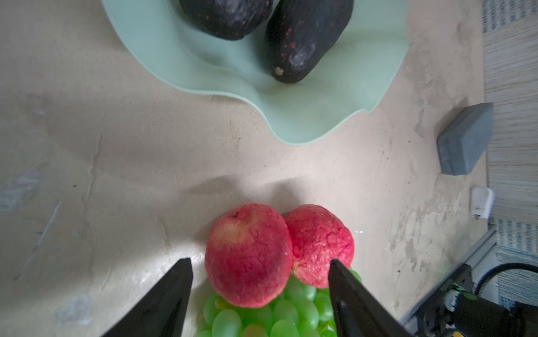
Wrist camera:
Direction to move the gripper sideways, away from the pale green fruit bowl @ (327,91): left.
The way the red fruit @ (249,256) must go, vertically in the frame, to land at the pale green fruit bowl @ (327,91) is up.
